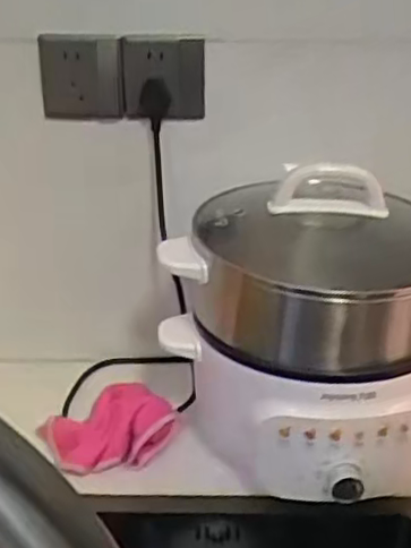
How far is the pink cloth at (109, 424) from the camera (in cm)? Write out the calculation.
Endpoints: (58, 466), (171, 404)
True size ≈ 13.6 cm
Size in pixels = √((171 − 58)² + (466 − 404)²) = 129 px
Focal length ≈ 730 px
Distance = focal length × true size / size in pixels = 730 × 13.6 / 129 = 77.0 cm
